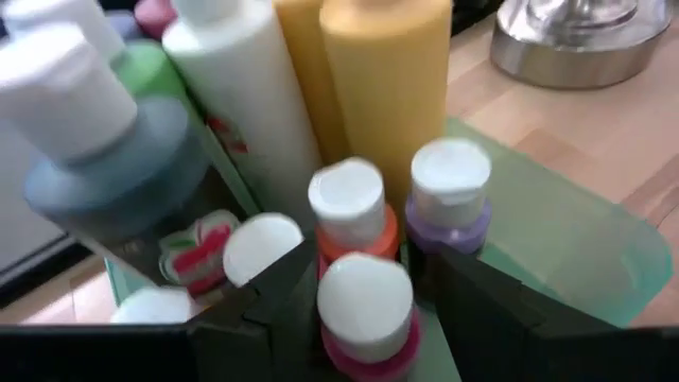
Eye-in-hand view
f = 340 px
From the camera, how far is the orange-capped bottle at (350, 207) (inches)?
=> roughly 4.5in
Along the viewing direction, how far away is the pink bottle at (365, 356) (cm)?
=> roughly 9.7cm
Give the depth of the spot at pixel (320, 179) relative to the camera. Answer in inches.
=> roughly 4.9in
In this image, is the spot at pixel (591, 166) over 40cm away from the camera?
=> no
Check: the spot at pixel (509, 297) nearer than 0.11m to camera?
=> yes
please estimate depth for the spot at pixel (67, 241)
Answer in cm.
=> roughly 24.4cm
